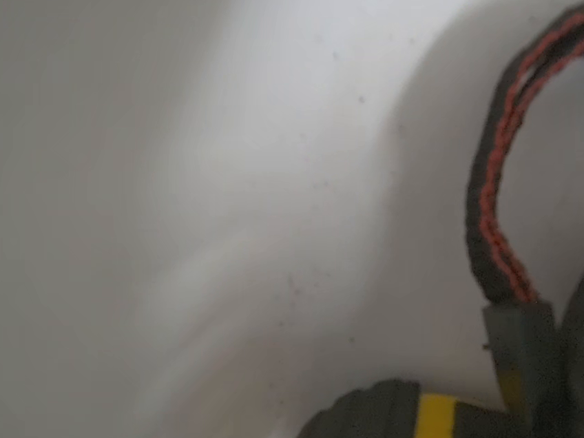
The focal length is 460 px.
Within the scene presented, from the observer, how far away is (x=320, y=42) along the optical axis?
63 millimetres

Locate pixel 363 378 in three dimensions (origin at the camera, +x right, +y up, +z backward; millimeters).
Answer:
(14, -29, -89)

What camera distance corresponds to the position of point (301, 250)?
8.0 cm

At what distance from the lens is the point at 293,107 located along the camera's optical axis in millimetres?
68

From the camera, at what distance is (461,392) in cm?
8.2

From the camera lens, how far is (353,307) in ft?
0.271

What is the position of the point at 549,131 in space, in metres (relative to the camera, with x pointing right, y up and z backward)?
(0.037, 0.012, -0.060)

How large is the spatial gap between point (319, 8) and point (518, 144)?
0.031 meters

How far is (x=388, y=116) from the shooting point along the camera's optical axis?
0.210 feet

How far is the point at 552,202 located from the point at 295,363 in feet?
0.186

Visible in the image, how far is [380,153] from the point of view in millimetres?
67

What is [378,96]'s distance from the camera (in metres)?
0.063

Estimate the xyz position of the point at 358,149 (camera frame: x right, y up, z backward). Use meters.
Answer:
(0.010, 0.009, -0.067)

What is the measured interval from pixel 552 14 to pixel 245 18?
3.9 cm

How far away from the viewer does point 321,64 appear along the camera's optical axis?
2.52 inches
